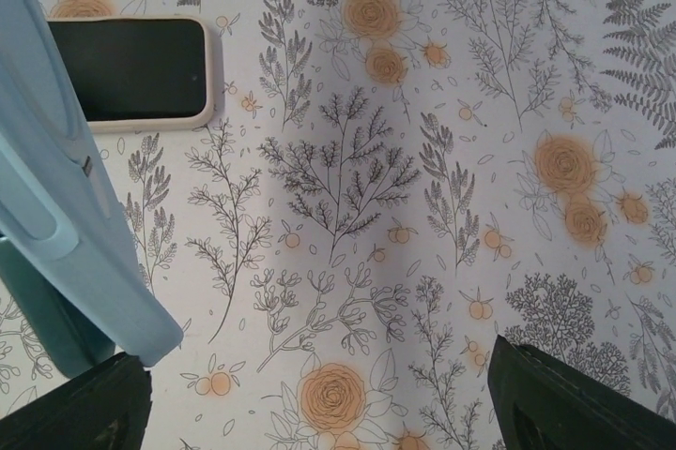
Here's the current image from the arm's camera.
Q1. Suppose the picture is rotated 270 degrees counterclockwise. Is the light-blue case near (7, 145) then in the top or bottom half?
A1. top

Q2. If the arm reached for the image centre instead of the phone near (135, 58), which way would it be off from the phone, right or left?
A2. right

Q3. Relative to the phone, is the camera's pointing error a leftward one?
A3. no

